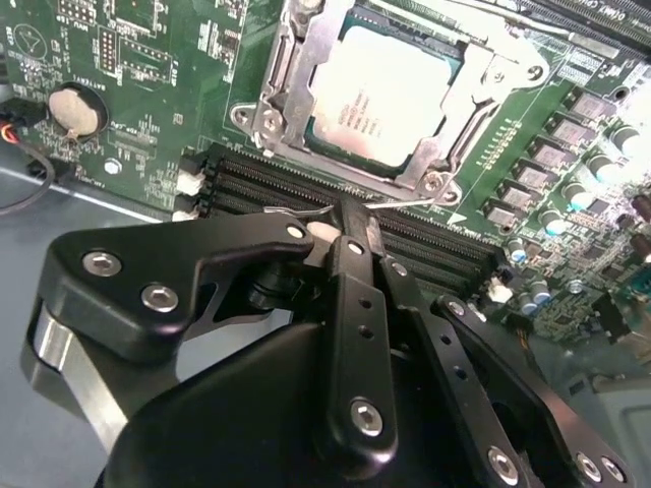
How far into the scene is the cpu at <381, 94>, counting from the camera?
Around 14.5cm.
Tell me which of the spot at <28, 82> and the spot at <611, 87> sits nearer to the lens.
The spot at <611, 87> is nearer the lens.
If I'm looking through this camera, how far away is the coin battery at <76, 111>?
Its depth is about 16.5cm.
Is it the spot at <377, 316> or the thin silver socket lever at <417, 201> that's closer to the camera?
The spot at <377, 316> is in front.
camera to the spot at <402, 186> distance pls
17.1cm from the camera.
